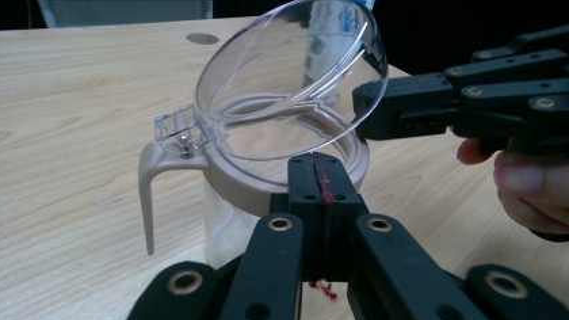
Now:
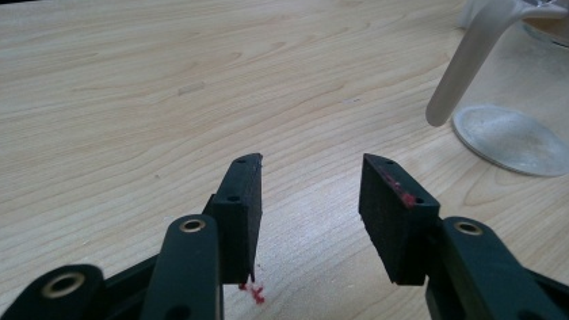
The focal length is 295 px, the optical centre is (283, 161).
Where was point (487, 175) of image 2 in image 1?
hidden
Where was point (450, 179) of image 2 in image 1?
hidden
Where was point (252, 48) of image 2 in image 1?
[33, 125]
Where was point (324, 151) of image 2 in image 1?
[23, 283]
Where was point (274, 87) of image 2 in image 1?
[22, 184]
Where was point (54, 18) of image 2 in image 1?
out of view
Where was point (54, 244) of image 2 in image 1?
out of view
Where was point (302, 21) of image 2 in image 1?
[121, 88]
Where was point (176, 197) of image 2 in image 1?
out of view
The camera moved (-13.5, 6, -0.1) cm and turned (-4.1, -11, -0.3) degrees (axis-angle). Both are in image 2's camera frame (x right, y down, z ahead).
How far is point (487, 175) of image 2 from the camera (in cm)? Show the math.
Match in image 1: hidden, so can't triangulate
Depth by eye ~ 17.9 cm
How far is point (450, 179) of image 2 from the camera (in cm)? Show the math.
Match in image 1: hidden, so can't triangulate
Depth by eye ~ 17.5 cm
